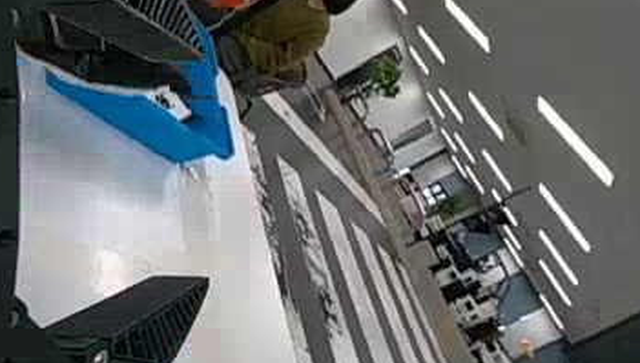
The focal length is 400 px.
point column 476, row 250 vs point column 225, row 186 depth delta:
726 centimetres
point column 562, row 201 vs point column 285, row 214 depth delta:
247 centimetres
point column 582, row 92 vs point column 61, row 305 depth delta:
312 centimetres
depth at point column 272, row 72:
208 centimetres
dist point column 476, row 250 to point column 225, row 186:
813 centimetres
